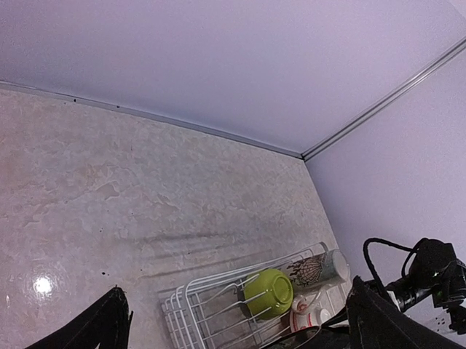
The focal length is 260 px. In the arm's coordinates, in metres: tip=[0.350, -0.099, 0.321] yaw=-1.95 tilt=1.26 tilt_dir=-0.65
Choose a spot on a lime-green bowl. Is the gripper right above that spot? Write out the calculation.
Lime-green bowl: pixel (271, 283)
Spot straight below the gripper: (91, 326)
Error right in the picture ≈ 0.291 m
Error up in the picture ≈ 0.117 m
Picture right, in the arm's axes = (cos(yaw), sin(yaw)) = (cos(-1.95), sin(-1.95)) = (-0.370, -0.929)
Picture up, in the arm's axes = (-sin(yaw), cos(yaw)) = (0.929, -0.370)
Move = error right × picture right + error up × picture up = 0.291 × (-0.370, -0.929) + 0.117 × (0.929, -0.370) = (0.001, -0.314) m
New position = tip + move = (0.350, -0.099) + (0.001, -0.314) = (0.351, -0.413) m
Distance to move = √(0.001² + (-0.314)²) = 0.314 m
Lined up (within 0.02 m)? 0.314 ≥ 0.02, so no
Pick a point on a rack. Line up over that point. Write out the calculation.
Rack: pixel (207, 315)
Spot straight below the gripper: (91, 326)
Error right in the picture ≈ 0.197 m
Error up in the picture ≈ 0.055 m
Picture right, in the arm's axes = (cos(yaw), sin(yaw)) = (cos(-1.95), sin(-1.95)) = (-0.370, -0.929)
Picture up, in the arm's axes = (-sin(yaw), cos(yaw)) = (0.929, -0.370)
Move = error right × picture right + error up × picture up = 0.197 × (-0.370, -0.929) + 0.055 × (0.929, -0.370) = (-0.022, -0.203) m
New position = tip + move = (0.350, -0.099) + (-0.022, -0.203) = (0.328, -0.302) m
Distance to move = √((-0.022)² + (-0.203)²) = 0.204 m
Lined up before moving (within 0.02 m)? 0.204 ≥ 0.02, so no
